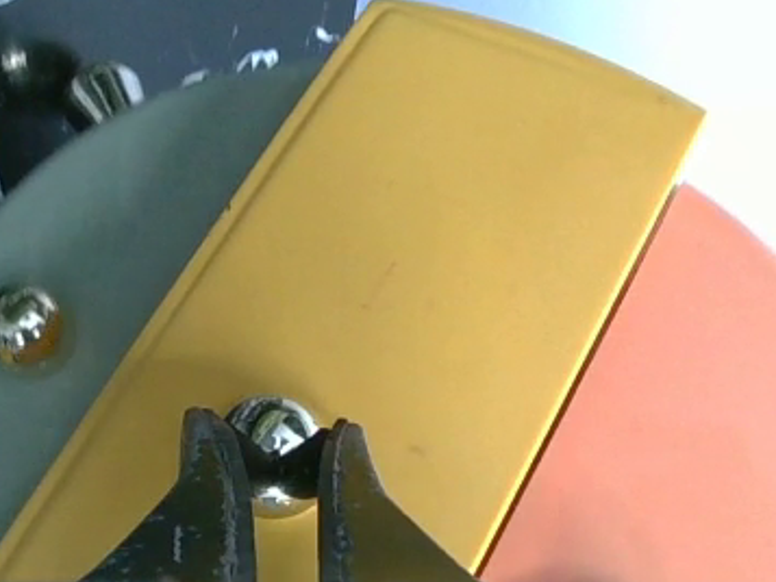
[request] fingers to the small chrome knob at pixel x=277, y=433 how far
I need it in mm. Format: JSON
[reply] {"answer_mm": 5}
